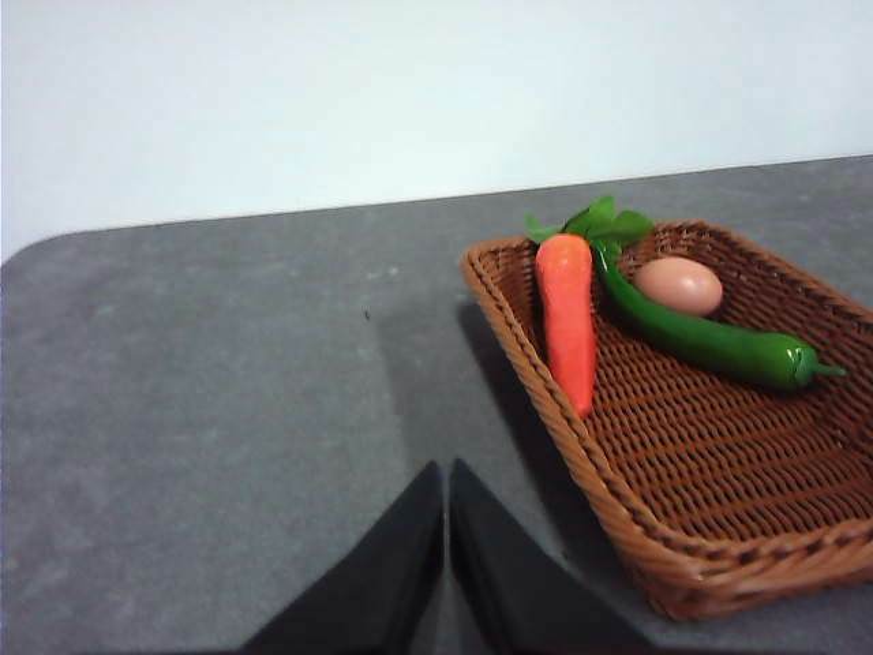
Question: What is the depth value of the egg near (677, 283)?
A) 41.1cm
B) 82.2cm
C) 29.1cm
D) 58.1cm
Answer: A

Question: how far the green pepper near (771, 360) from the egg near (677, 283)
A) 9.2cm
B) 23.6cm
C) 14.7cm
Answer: A

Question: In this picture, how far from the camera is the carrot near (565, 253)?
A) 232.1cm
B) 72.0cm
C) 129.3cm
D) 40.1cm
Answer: D

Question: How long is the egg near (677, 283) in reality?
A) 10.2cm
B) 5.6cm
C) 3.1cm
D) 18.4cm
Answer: B

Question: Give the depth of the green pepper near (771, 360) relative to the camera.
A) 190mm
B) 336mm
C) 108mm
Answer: B

